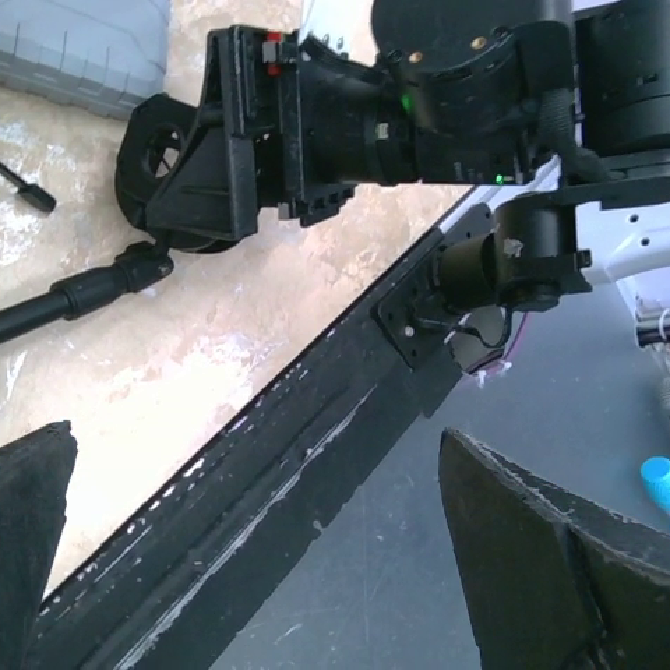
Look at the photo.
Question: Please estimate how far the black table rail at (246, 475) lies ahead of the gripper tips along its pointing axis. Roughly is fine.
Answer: About 14 cm.

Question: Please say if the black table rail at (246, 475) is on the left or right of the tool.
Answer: Left.

